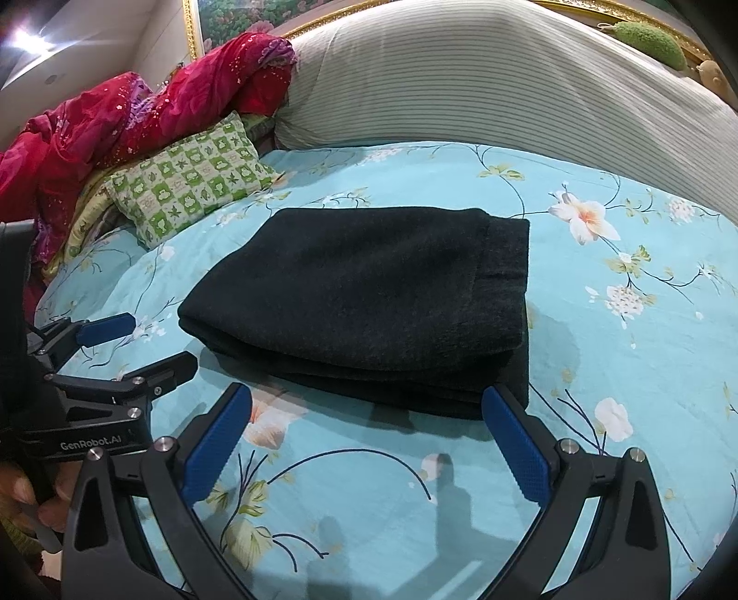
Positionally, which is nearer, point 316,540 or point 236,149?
point 316,540

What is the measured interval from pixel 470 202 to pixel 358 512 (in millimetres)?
357

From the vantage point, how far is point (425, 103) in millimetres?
437

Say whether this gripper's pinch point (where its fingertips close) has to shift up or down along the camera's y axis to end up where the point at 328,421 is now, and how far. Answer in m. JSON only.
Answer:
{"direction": "down", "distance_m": 0.036}

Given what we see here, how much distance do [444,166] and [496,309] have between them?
367mm

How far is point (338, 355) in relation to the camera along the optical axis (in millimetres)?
143

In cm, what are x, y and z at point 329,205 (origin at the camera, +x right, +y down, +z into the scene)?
(-5.8, -15.1, 41.4)

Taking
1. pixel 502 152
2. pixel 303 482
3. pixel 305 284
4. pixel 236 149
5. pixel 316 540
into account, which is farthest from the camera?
pixel 236 149

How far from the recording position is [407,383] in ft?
0.48

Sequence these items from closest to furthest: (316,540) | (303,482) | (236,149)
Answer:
(316,540) < (303,482) < (236,149)

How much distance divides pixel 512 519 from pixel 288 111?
2.802ft

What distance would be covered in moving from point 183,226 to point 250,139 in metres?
0.38

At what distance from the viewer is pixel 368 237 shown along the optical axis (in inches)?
7.70

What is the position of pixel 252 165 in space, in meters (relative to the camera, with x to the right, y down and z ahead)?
(-0.256, -0.310, 0.543)

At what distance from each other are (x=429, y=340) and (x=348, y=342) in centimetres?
4.2

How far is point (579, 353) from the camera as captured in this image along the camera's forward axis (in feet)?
0.53

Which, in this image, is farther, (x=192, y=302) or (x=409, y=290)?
(x=192, y=302)

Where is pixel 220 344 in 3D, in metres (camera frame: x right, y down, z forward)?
(-0.106, 0.029, 0.184)

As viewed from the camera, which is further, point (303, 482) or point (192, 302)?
point (192, 302)

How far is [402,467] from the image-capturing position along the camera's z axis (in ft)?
0.45

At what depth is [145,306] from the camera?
11.71 inches

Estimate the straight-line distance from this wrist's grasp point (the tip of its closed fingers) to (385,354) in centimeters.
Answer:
1.6

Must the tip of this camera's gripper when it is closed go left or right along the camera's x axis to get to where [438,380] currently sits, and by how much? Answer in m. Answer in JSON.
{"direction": "right", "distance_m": 0.035}

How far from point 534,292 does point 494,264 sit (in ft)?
0.33

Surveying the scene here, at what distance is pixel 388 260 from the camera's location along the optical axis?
0.573 feet

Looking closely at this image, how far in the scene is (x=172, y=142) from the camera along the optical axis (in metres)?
0.44

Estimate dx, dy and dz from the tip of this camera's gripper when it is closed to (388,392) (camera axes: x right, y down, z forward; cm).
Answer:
(1.1, 1.3, 2.5)
